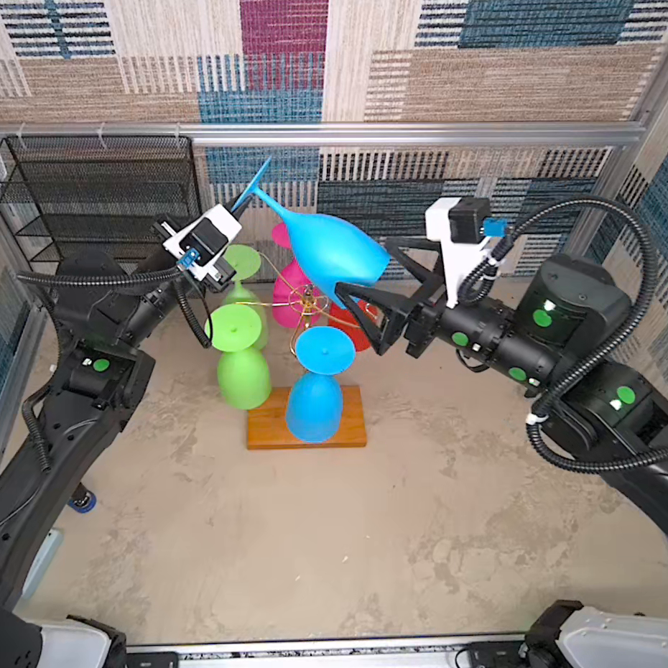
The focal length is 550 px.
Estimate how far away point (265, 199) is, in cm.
58.6
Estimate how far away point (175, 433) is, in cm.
99.7
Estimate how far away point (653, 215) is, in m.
0.953
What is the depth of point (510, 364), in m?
0.486
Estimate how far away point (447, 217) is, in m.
0.456
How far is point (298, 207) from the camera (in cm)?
112.4
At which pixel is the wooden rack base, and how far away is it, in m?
(264, 432), 0.969 m
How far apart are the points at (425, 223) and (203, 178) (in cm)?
67.9
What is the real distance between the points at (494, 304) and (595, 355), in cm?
10.3
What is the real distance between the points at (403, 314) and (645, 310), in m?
0.179
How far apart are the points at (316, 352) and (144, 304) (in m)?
0.234
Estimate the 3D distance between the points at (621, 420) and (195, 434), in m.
0.713
